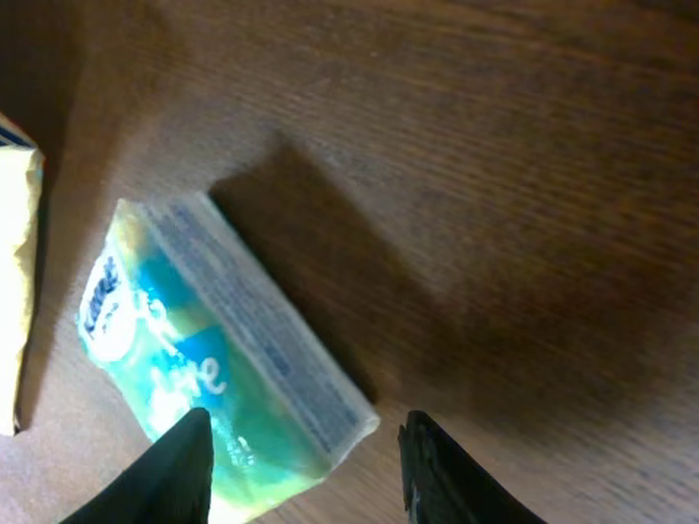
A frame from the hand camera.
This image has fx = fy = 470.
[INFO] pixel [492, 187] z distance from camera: 8.8cm
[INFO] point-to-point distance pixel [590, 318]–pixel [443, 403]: 3.6cm
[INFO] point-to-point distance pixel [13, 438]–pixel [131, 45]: 27.6cm
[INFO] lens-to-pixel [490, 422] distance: 10.1cm
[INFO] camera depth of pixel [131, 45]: 12.9cm
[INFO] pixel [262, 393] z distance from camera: 9.7cm
